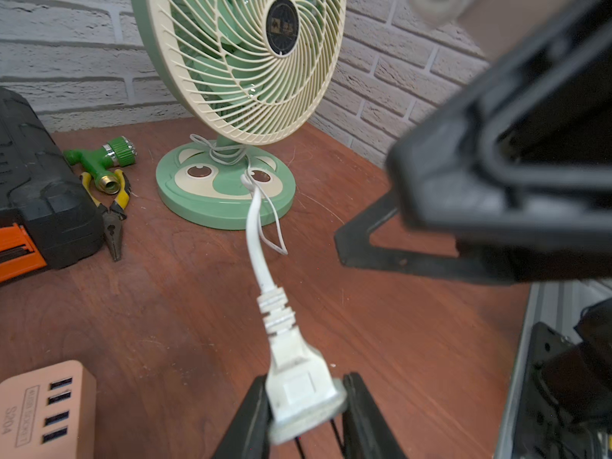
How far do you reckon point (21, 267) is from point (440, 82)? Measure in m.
roughly 0.657 metres

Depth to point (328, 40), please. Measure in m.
Its depth is about 0.319 metres.

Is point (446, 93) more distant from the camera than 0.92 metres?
No.

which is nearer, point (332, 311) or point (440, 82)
Point (332, 311) is the nearer one.

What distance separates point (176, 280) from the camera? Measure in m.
0.285 metres.

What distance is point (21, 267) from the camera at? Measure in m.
Maybe 0.234 metres.

